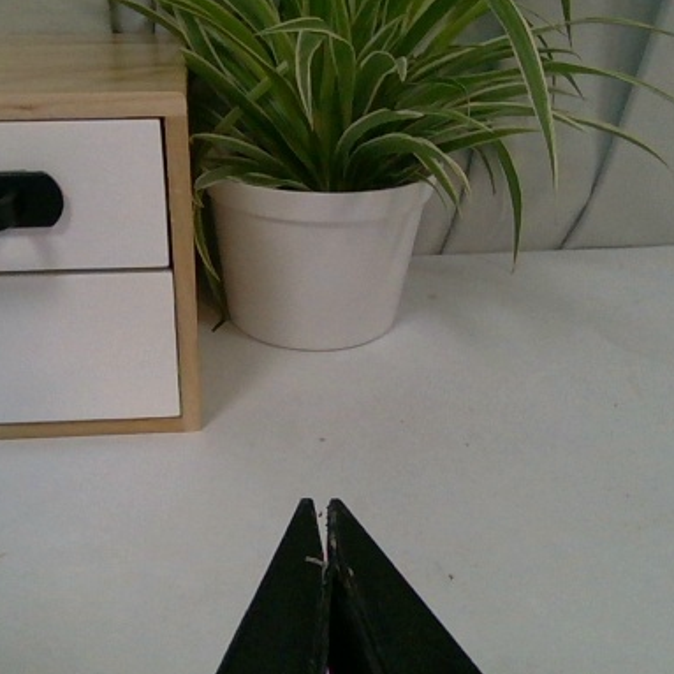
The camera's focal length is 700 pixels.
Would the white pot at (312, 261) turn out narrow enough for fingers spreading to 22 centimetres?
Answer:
Yep
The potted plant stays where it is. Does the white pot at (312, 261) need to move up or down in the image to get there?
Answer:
up
